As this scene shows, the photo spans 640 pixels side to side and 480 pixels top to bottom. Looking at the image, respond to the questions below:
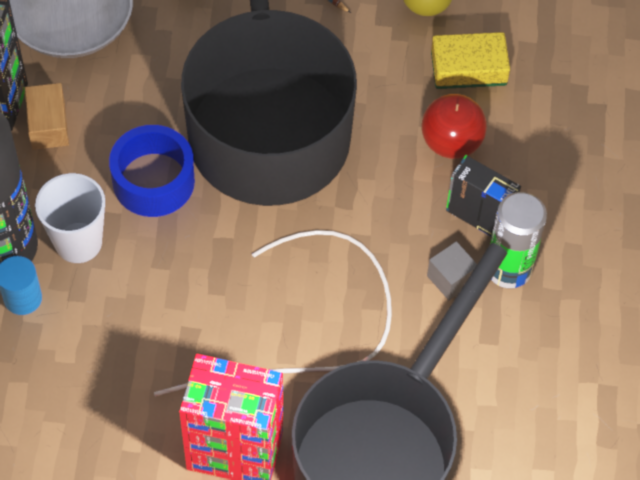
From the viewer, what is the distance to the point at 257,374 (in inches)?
69.95

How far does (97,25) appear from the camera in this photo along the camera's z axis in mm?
2171

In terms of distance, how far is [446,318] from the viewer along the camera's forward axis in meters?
1.87

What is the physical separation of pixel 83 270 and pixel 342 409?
1.116 feet

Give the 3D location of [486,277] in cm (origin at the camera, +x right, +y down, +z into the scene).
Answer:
(17.8, 4.0, 188.4)

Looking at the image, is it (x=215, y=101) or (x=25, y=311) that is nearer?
(x=25, y=311)

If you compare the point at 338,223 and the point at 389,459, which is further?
the point at 338,223

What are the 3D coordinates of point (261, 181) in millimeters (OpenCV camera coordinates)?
(-67, -67, 2005)

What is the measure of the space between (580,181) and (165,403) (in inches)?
21.94

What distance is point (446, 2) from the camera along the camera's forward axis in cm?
215.9

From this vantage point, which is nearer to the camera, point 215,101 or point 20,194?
point 20,194

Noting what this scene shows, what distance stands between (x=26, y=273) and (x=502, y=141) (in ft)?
1.92

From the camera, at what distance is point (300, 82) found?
213.6 centimetres

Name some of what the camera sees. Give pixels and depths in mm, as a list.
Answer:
- pot [269, 105]: 2119 mm

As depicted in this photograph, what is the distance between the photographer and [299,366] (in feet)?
6.42

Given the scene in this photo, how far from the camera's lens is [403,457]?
74.92 inches

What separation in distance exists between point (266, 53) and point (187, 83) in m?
0.13

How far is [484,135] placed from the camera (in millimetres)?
2062
